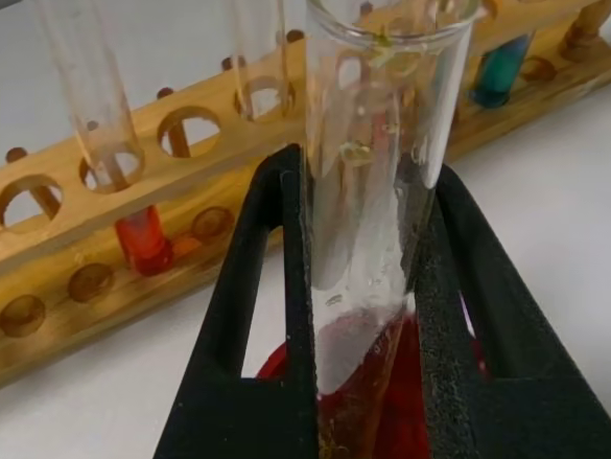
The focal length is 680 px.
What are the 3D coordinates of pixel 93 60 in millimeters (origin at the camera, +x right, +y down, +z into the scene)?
(-56, -44, 174)

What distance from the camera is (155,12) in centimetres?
38.3

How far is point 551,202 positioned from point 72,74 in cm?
23.0

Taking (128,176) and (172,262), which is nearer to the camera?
(128,176)

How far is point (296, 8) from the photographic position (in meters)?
0.382

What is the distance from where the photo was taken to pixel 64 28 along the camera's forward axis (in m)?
0.162

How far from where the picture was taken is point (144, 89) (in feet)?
1.170

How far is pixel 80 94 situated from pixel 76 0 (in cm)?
3.5

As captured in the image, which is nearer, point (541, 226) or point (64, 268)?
point (64, 268)

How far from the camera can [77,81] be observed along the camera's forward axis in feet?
0.590

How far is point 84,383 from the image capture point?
28.4 cm

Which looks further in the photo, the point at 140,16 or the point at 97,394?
the point at 140,16

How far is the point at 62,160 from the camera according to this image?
9.03 inches

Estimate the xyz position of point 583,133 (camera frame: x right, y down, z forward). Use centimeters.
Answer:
(13.9, -4.8, 33.6)

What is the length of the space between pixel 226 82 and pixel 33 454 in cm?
16.6

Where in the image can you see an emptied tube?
(378, 166)

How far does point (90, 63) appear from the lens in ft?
0.573

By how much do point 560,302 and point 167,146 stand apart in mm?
181
